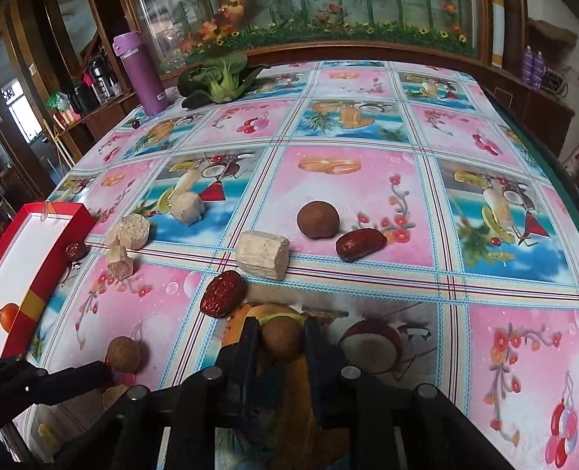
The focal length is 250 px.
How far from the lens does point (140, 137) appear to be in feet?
1.234

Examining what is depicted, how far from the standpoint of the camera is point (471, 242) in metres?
0.143

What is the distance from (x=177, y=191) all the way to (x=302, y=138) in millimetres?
138

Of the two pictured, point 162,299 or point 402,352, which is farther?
point 162,299

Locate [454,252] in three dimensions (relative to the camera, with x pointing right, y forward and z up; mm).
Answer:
(107, 141, -9)

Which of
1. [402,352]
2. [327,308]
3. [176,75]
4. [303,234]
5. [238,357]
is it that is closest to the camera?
[238,357]

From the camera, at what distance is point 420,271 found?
0.136 metres

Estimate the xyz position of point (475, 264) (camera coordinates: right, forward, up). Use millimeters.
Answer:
(121, 132, -16)

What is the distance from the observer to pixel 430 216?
16.3cm

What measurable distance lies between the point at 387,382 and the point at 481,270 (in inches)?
3.73

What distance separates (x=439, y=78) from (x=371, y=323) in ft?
1.569

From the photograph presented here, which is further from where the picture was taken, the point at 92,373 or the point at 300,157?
the point at 300,157

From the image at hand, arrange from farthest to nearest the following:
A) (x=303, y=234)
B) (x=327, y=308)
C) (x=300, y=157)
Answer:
1. (x=300, y=157)
2. (x=303, y=234)
3. (x=327, y=308)

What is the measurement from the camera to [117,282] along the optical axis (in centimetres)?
16.5

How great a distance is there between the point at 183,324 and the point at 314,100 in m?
0.327

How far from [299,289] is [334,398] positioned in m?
0.078

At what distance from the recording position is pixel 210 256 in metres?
0.168

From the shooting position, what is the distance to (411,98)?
0.313 m

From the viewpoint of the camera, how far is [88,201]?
0.270 metres

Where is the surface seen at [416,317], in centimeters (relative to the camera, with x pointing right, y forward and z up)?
(6.8, 11.9, -4.2)

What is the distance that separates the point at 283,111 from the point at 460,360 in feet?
1.066

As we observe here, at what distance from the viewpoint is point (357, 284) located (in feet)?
0.453
